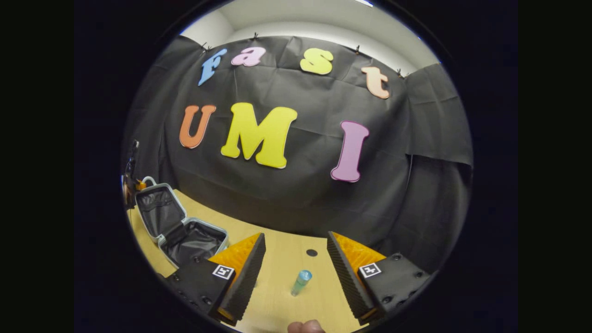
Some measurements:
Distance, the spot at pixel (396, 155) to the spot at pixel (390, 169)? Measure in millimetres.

105mm

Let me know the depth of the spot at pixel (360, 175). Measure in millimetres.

715mm

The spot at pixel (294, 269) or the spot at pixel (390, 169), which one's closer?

the spot at pixel (294, 269)

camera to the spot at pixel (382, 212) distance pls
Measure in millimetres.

763mm

